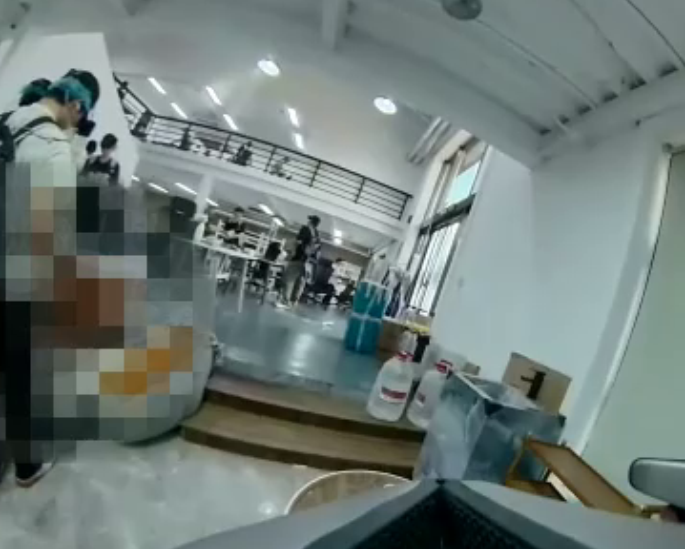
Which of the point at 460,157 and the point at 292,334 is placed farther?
the point at 460,157

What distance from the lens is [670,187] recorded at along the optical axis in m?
0.978

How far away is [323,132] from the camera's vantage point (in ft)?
24.290

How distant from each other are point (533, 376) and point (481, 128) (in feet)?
6.443

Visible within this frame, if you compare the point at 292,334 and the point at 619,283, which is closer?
the point at 619,283

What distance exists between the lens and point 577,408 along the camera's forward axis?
3.316 feet

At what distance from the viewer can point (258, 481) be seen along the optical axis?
1289 mm

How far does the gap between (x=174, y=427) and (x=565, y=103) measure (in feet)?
10.957

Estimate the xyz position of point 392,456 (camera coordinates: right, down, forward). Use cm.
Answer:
(26.6, 116.5, 159.7)

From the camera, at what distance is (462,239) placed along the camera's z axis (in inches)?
133.04

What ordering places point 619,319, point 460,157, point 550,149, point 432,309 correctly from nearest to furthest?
point 619,319 < point 550,149 < point 432,309 < point 460,157

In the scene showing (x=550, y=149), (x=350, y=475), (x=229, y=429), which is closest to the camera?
(x=350, y=475)

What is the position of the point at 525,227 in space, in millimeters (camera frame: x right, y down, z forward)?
(1465, -451, 2080)

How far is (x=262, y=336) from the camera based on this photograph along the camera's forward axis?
302.6cm

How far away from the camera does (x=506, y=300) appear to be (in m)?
2.009

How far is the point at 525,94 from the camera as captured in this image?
5.891ft

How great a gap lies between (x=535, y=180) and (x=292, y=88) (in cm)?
628.0

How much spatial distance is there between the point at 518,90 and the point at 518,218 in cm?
105.7

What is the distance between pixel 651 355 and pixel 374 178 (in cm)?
743.3

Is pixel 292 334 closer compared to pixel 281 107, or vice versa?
pixel 292 334

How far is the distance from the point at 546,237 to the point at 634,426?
141.8cm

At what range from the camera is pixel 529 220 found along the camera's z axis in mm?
2056

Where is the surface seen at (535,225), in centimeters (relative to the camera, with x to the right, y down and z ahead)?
(146.6, -45.0, 194.9)
